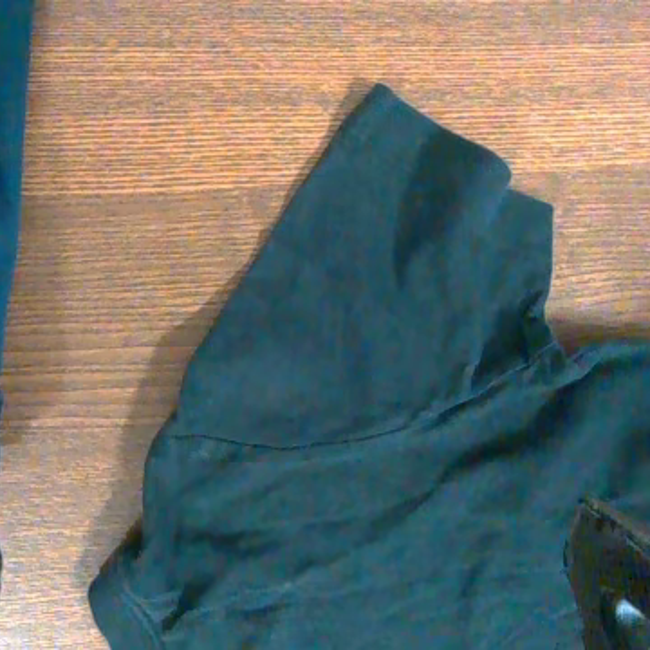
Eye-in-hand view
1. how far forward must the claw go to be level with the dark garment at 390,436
14.9 centimeters
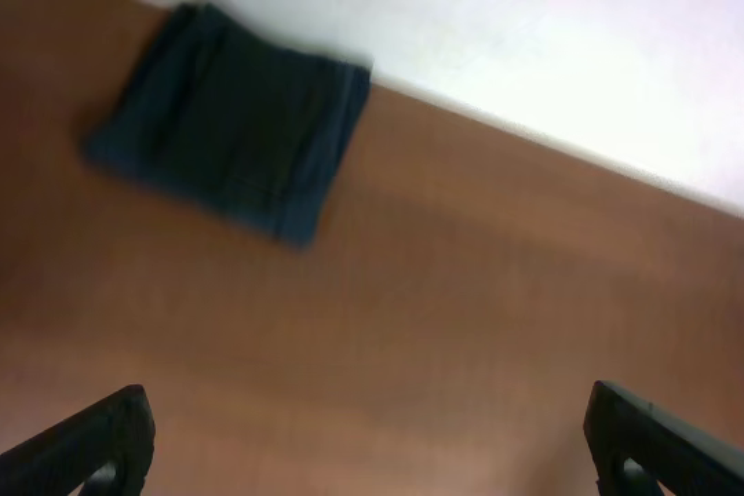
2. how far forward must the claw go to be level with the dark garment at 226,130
41.7 centimeters
